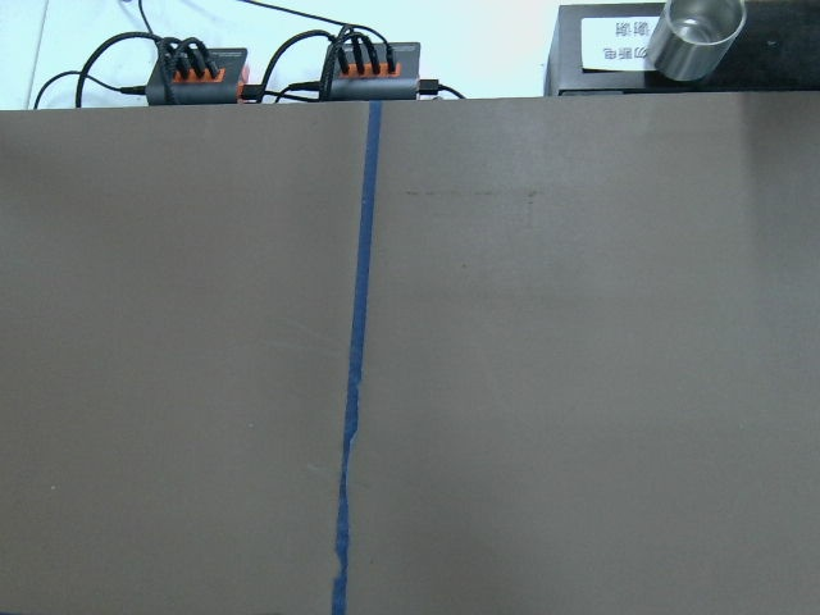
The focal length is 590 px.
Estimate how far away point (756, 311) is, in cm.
41.0
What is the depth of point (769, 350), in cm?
40.4
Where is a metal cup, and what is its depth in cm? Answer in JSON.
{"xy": [695, 36], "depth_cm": 44.6}
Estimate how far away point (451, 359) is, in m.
0.426
